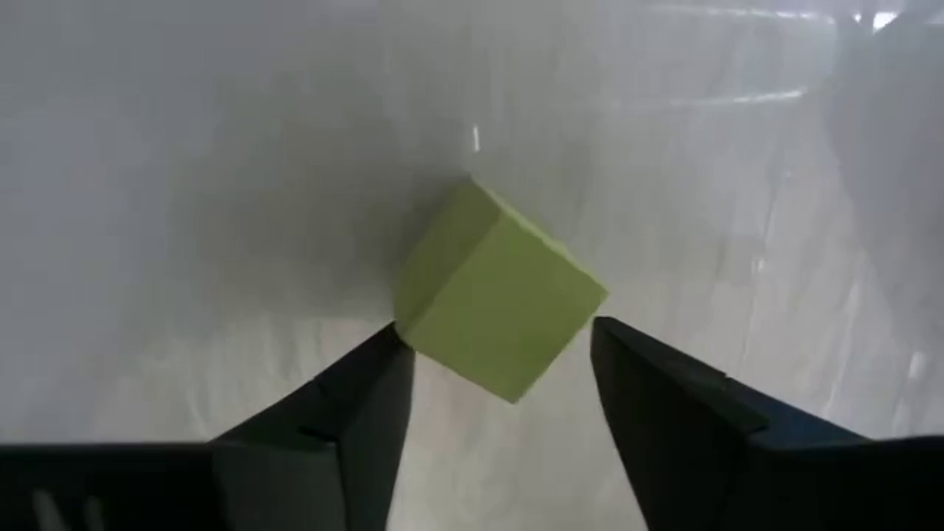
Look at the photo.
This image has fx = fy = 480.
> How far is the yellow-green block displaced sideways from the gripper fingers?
Left 0.5 centimetres
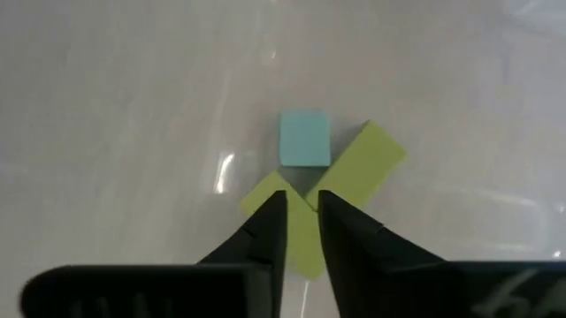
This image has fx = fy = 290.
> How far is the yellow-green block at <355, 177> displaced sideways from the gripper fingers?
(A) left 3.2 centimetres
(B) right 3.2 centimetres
B
